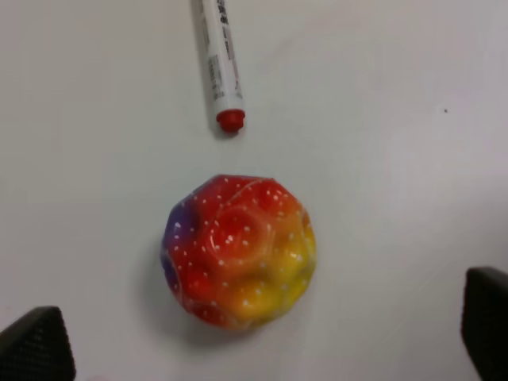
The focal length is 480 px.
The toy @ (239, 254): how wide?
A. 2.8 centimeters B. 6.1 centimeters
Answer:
B. 6.1 centimeters
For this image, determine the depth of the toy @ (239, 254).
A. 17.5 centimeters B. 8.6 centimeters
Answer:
A. 17.5 centimeters
